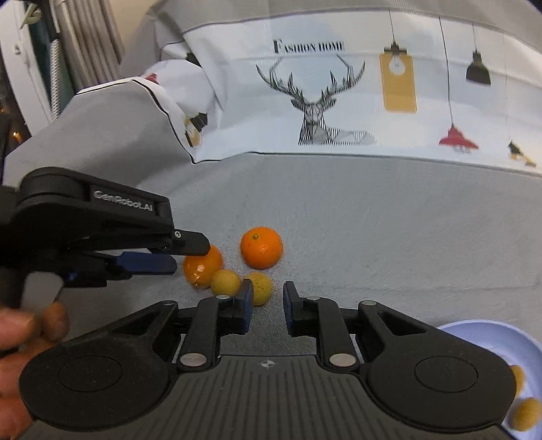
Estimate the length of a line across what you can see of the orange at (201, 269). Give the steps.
Actual span ≈ 3.7 cm
Opposite edges: (185, 277), (223, 259)
Apparent span = sqrt((223 - 185)^2 + (277 - 259)^2) = 42 px
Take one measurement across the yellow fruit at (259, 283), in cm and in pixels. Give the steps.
Actual span ≈ 2.7 cm
Opposite edges: (255, 271), (266, 303)
Apparent span = sqrt((266 - 255)^2 + (303 - 271)^2) = 34 px
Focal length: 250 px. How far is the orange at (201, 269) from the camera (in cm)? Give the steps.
Distance from the camera = focal length * actual span / apparent span = 250 * 3.7 / 42 = 22.0 cm
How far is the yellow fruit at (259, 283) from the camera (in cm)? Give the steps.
Distance from the camera = focal length * actual span / apparent span = 250 * 2.7 / 34 = 19.9 cm
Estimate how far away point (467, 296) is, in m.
0.162
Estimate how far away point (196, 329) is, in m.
0.073
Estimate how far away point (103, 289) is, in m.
0.233
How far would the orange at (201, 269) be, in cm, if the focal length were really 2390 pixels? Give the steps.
Distance from the camera = focal length * actual span / apparent span = 2390 * 3.7 / 42 = 210.5 cm
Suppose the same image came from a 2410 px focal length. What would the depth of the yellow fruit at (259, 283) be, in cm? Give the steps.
Distance from the camera = focal length * actual span / apparent span = 2410 * 2.7 / 34 = 191.4 cm
